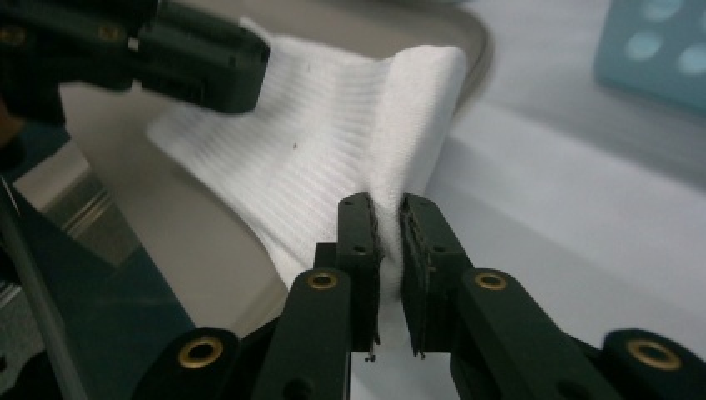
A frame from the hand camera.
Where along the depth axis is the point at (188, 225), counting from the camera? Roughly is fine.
166 millimeters
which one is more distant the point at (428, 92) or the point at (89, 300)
the point at (89, 300)
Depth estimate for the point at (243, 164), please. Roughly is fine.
160 millimeters
